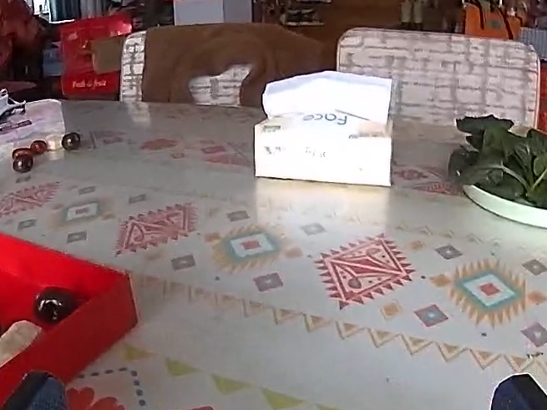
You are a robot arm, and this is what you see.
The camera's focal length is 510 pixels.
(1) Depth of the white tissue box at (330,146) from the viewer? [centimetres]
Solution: The camera is 50.0 cm from the white tissue box at (330,146).
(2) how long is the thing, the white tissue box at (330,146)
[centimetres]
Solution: That's around 13.7 cm.
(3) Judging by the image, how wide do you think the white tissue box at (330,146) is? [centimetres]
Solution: Roughly 7.0 cm.
